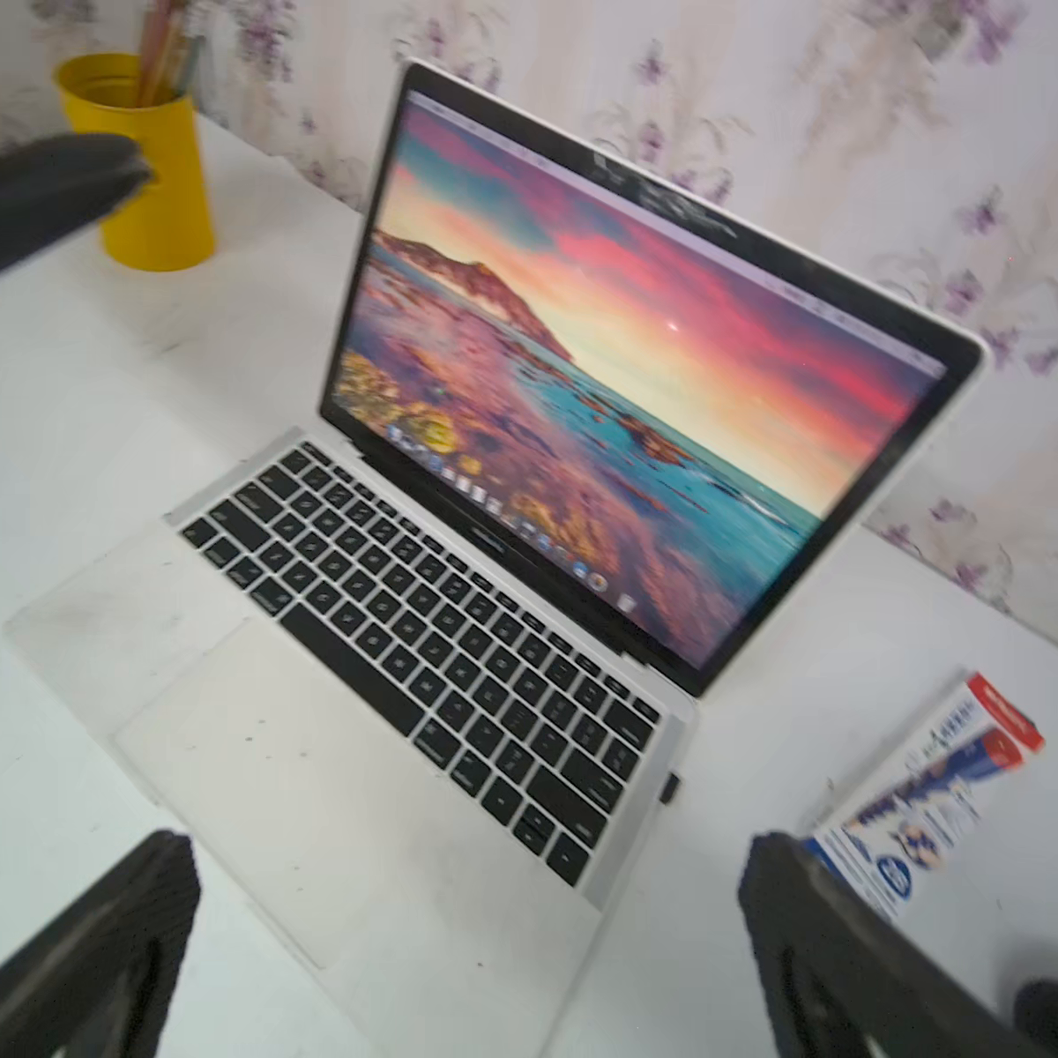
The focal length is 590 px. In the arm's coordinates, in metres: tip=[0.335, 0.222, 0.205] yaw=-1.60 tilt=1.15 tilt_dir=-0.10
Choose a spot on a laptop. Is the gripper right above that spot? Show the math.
Laptop: pixel (249, 715)
Going straight down, the gripper lands at: (383, 971)
Error right in the image ≈ -0.074 m
Error up in the image ≈ 0.094 m
Image right, in the arm's axes = (cos(yaw), sin(yaw)) = (cos(-1.60), sin(-1.60)) = (-0.029, -1.000)
Image up, in the arm's axes = (-sin(yaw), cos(yaw)) = (1.000, -0.029)
Move = error right × image right + error up × image up = -0.074 × (-0.029, -1.000) + 0.094 × (1.000, -0.029) = (0.096, 0.071) m
Goal = tip + move = (0.335, 0.222) + (0.096, 0.071) = (0.431, 0.293) m
Length of the move = √(0.096² + 0.071²) = 0.119 m
Lined up (within 0.02 m)? 0.119 ≥ 0.02, so no
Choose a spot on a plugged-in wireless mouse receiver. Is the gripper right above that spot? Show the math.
Plugged-in wireless mouse receiver: pixel (670, 786)
Going straight down, the gripper lands at: (383, 971)
Error right in the image ≈ 0.143 m
Error up in the image ≈ 0.076 m
Image right, in the arm's axes = (cos(yaw), sin(yaw)) = (cos(-1.60), sin(-1.60)) = (-0.029, -1.000)
Image up, in the arm's axes = (-sin(yaw), cos(yaw)) = (1.000, -0.029)
Move = error right × image right + error up × image up = 0.143 × (-0.029, -1.000) + 0.076 × (1.000, -0.029) = (0.072, -0.145) m
Goal = tip + move = (0.335, 0.222) + (0.072, -0.145) = (0.407, 0.077) m
Length of the move = √(0.072² + (-0.145)²) = 0.162 m
Lined up (within 0.02 m)? 0.162 ≥ 0.02, so no
